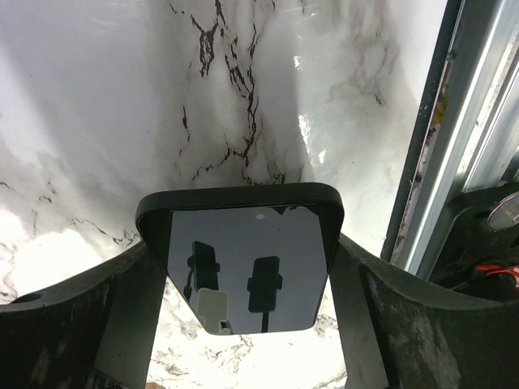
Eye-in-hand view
The distance separating the black phone near (246,251) from the fingertips is 22 millimetres.
